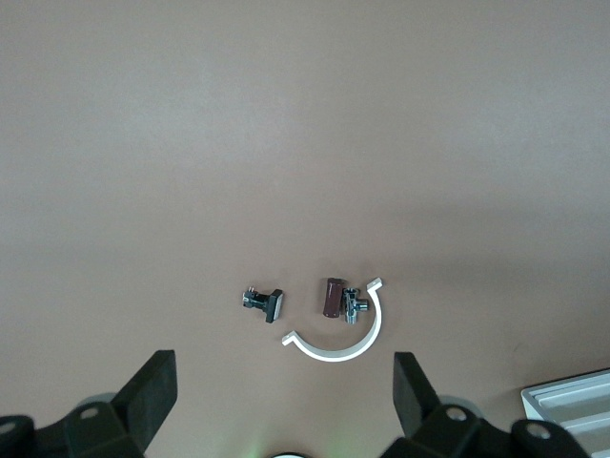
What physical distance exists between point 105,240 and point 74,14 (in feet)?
1.167

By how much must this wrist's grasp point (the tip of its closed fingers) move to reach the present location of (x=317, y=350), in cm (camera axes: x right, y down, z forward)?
(2.8, 14.3, 48.1)

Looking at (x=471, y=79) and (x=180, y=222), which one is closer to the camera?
(x=471, y=79)

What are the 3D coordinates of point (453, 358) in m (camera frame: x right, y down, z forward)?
(0.255, 0.219, 0.645)

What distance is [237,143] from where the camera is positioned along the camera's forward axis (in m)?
0.590

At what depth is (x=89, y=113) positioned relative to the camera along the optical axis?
591mm

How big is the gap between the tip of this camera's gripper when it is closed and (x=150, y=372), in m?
0.059

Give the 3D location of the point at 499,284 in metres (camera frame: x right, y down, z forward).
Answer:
(0.321, 0.086, 0.614)

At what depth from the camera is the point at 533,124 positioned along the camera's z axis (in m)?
0.561

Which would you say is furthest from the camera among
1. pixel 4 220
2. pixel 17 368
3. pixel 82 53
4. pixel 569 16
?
pixel 17 368

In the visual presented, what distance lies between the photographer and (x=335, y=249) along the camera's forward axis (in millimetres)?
615

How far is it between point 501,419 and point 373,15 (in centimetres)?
71.8

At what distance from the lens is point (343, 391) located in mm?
667

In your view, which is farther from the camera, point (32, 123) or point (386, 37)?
point (32, 123)

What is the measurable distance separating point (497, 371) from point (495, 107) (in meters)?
0.447

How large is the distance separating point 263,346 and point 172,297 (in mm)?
182

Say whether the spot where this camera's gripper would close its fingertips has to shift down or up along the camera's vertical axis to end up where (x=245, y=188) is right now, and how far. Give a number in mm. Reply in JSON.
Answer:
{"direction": "up", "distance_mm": 135}

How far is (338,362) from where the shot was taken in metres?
0.656

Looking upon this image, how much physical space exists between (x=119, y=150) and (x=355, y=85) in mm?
393

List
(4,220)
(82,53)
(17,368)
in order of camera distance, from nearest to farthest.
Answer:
(82,53) → (4,220) → (17,368)

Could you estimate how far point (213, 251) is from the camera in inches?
24.71

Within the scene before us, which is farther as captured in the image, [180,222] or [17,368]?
[17,368]

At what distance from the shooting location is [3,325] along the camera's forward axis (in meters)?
0.675

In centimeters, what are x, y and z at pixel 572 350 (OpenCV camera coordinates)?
(45.7, 20.3, 63.2)

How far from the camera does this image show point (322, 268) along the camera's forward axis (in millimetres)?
623

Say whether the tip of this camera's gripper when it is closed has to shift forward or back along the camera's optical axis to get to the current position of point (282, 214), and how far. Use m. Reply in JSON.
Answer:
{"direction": "forward", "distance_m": 0.444}

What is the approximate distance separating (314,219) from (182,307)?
0.281 metres
